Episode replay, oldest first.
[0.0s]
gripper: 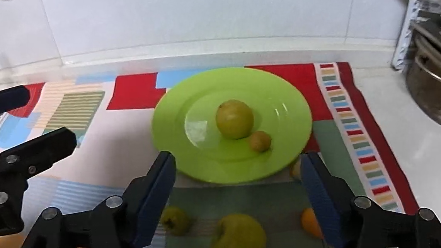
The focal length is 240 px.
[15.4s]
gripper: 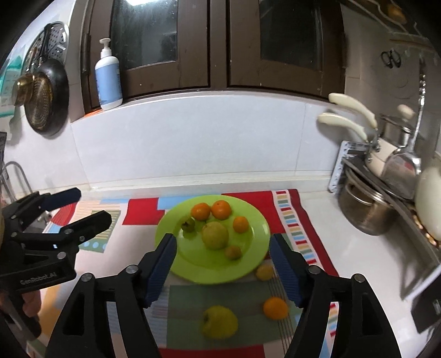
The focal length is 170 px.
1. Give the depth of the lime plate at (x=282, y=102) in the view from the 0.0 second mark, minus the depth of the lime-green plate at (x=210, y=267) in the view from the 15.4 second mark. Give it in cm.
9.2 centimetres
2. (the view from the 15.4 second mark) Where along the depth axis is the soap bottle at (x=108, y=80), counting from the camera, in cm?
25.5 centimetres
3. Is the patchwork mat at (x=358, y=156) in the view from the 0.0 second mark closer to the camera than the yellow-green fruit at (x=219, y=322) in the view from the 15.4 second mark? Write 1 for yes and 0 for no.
0
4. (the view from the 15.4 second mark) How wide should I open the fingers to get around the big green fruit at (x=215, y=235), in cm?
4.8 centimetres
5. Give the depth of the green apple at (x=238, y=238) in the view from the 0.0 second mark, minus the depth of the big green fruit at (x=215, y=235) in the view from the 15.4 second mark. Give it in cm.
-10.6 centimetres
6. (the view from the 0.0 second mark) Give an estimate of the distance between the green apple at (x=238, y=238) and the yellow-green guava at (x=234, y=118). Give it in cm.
14.7 centimetres
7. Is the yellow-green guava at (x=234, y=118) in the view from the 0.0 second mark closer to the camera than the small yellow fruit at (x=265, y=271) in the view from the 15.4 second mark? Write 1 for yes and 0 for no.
0
